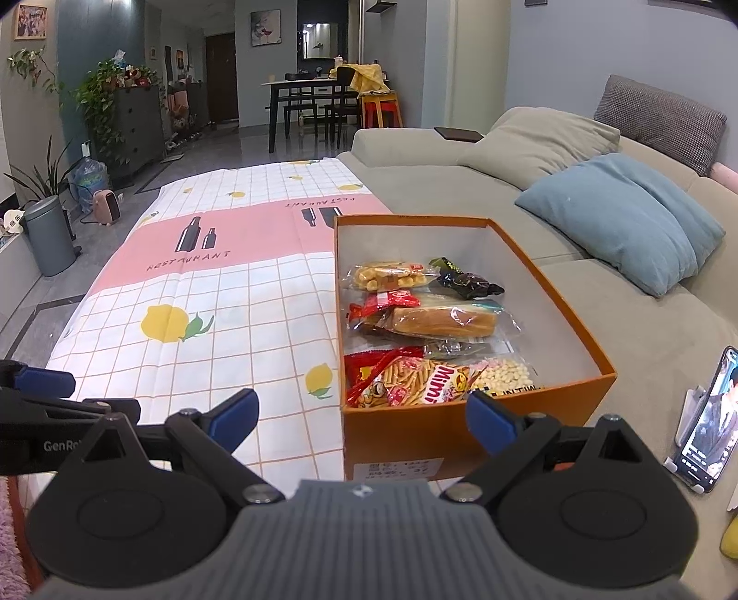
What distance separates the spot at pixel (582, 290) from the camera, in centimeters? 48.3
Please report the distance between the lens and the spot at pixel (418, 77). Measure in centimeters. 224.6
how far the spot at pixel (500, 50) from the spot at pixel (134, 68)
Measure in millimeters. 3612
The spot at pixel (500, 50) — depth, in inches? 80.7
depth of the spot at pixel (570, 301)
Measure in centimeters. 46.1
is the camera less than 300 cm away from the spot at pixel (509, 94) yep
